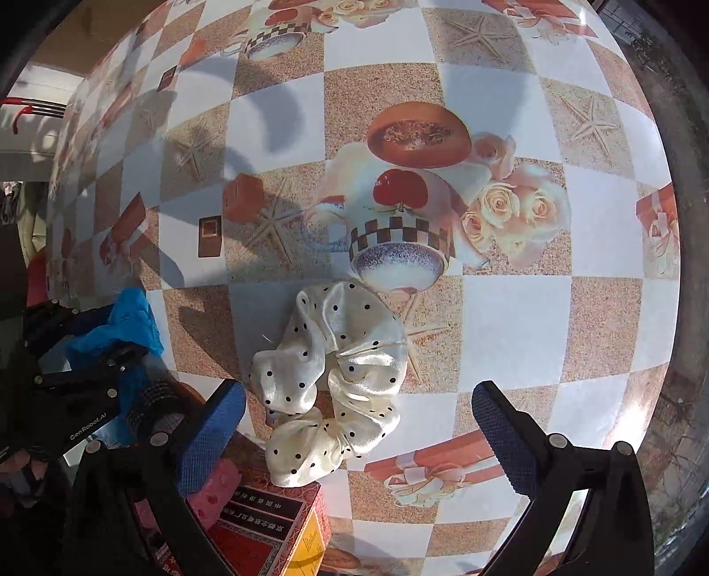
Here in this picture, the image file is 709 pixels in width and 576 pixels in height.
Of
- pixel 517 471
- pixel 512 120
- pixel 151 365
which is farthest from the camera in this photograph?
pixel 151 365

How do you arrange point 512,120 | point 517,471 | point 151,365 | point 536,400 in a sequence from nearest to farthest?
point 517,471 < point 512,120 < point 536,400 < point 151,365

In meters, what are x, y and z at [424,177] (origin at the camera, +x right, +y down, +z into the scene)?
(0.033, -0.062, 0.122)

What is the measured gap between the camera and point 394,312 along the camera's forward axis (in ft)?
0.448

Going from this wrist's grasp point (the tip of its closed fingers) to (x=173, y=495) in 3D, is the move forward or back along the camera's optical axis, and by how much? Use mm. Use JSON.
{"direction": "back", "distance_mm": 86}

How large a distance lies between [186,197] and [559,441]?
0.229 metres

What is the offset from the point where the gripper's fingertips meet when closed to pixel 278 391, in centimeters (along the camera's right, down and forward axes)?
(-4.0, 0.7, -0.5)

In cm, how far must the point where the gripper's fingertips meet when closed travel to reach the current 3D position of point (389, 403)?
2.4

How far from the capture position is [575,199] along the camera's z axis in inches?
4.18

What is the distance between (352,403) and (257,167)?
140 millimetres

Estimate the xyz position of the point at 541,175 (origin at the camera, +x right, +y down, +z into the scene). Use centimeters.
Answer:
(9.8, -6.8, 10.9)

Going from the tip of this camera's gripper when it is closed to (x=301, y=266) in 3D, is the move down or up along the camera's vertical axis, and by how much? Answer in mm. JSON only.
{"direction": "up", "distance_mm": 56}

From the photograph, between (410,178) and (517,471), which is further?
(410,178)

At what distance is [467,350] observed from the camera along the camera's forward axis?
133 mm

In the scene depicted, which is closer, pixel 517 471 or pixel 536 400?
pixel 517 471

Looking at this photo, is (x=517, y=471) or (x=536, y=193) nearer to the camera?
(x=517, y=471)

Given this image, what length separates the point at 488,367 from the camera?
0.132 meters

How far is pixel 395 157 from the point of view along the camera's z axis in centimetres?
12.3

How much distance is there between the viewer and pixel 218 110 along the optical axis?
133 mm

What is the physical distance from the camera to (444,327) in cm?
13.3

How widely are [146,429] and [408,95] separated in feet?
0.881

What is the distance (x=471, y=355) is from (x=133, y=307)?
0.736 feet

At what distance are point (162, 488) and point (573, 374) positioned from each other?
7.73 inches

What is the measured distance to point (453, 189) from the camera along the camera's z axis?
12.0 cm

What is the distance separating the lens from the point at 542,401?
0.129 metres

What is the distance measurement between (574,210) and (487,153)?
0.059 meters

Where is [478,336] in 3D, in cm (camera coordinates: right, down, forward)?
(6.2, 1.8, 13.1)
